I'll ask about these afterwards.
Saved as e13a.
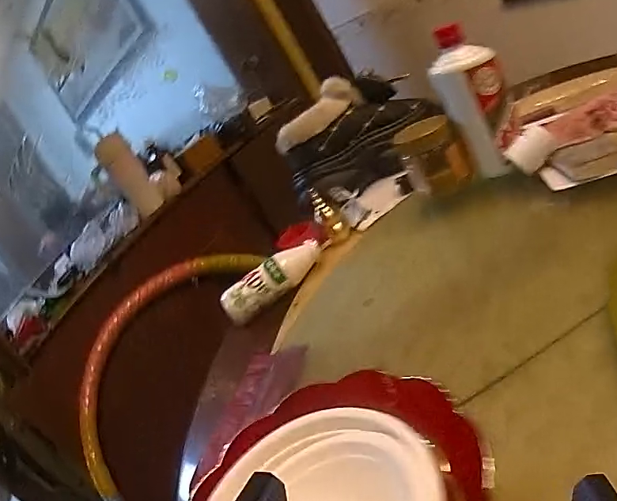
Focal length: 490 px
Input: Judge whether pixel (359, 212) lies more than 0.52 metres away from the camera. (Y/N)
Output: Y
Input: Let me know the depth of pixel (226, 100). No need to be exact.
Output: 1.5 metres
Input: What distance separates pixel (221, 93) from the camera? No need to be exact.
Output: 1.5 metres
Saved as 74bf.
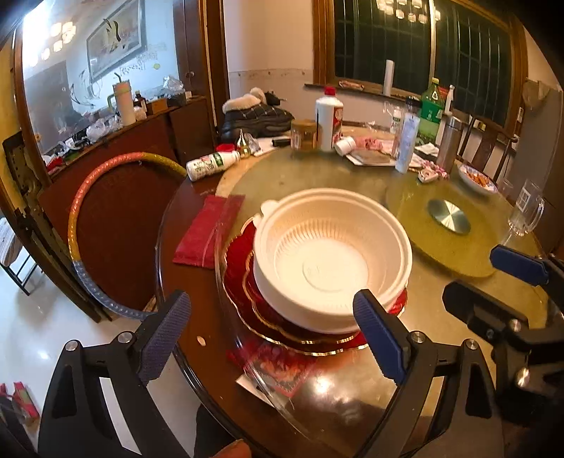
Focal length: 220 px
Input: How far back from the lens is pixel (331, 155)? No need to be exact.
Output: 0.5 metres
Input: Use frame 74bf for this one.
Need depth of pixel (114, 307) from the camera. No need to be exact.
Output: 0.7 metres
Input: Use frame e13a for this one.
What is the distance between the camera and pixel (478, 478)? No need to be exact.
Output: 0.2 metres
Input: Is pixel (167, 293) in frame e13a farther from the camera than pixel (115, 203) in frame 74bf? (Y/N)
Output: Y
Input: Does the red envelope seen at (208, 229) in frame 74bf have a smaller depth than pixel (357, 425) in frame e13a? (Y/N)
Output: N
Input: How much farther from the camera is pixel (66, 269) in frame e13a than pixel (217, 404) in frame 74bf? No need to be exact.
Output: 1.1 metres
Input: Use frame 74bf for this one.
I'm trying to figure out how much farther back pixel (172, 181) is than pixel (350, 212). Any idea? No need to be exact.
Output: 0.9 metres
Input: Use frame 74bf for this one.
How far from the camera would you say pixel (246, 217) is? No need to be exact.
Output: 0.4 metres
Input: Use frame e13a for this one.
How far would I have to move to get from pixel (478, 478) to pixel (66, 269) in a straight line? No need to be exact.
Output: 1.3 metres
